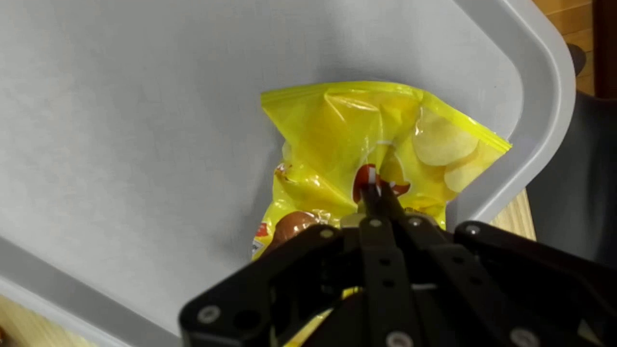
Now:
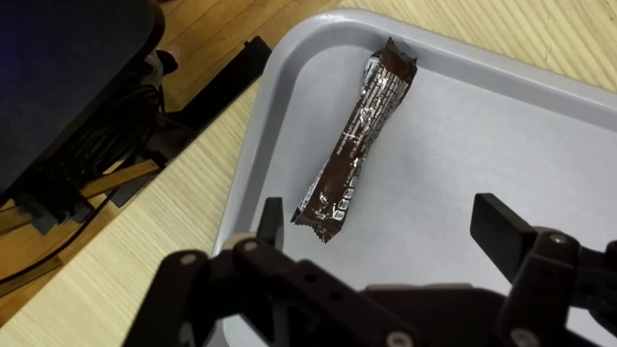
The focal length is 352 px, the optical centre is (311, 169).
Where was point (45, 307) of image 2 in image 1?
out of view
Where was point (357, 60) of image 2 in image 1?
out of view
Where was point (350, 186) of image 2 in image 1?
out of view
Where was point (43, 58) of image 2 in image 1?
out of view
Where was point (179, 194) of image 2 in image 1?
out of view
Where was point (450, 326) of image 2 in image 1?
on the gripper
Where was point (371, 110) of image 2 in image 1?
out of view
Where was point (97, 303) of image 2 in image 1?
out of view
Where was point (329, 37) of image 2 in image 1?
out of view
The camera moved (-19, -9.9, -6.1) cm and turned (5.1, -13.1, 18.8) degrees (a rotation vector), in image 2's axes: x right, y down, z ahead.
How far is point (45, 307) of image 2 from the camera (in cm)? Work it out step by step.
Match in image 1: out of view, so can't triangulate
Estimated depth ≈ 30.5 cm
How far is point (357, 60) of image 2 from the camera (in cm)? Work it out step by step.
Match in image 1: out of view, so can't triangulate
Estimated depth ≈ 24.3 cm
